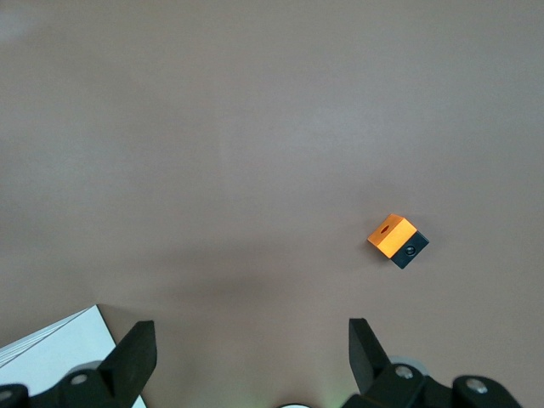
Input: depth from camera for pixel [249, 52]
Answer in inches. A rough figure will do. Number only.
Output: 25
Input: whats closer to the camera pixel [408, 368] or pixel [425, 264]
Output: pixel [408, 368]
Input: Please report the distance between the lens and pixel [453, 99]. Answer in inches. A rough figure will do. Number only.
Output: 25
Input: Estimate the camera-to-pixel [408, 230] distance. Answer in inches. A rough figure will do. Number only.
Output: 23
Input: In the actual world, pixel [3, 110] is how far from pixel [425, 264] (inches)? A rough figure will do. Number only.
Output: 36
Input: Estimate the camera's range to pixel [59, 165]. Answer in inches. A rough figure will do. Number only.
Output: 26
